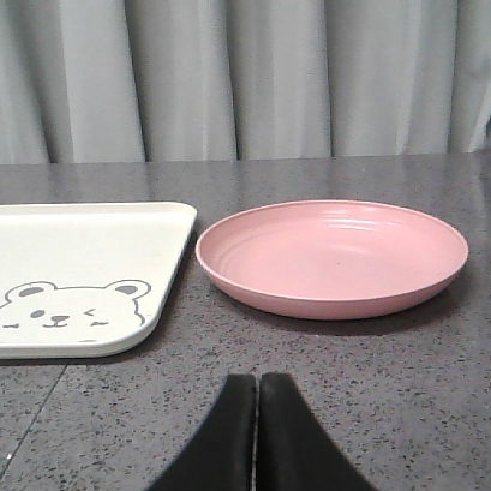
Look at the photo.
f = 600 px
<question>How far forward must the end effector still travel before its fingertips draw level with the plate @ x=309, y=258?
(1) 34.1 centimeters
(2) 22.4 centimeters
(3) 14.7 centimeters
(4) 51.8 centimeters</question>
<answer>(1)</answer>
<question>Am I to the right of the tray @ x=25, y=281, meaning I should slide left?
(1) No
(2) Yes</question>
<answer>(2)</answer>
<question>What advance is still needed to bring the fingertips level with the tray @ x=25, y=281?
(1) 32.1 centimeters
(2) 17.7 centimeters
(3) 9.8 centimeters</question>
<answer>(1)</answer>
<question>Lateral offset direction of the plate @ x=309, y=258 relative to the TCP: left or right?
(1) left
(2) right</question>
<answer>(2)</answer>
